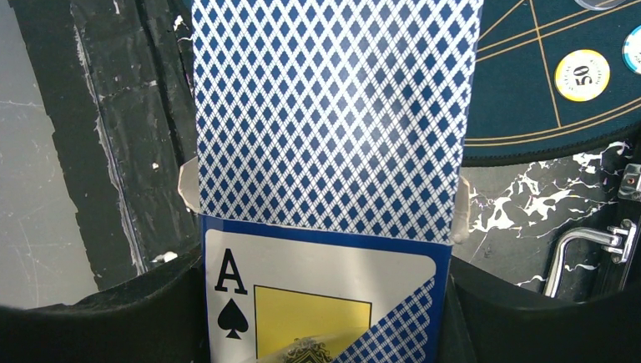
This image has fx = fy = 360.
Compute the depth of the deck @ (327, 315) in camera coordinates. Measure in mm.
89
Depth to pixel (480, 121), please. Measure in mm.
299
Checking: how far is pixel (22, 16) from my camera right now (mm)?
346
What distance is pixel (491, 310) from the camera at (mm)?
62
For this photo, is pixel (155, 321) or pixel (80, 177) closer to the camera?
pixel (155, 321)
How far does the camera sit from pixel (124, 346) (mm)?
60
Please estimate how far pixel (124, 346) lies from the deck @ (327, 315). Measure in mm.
45
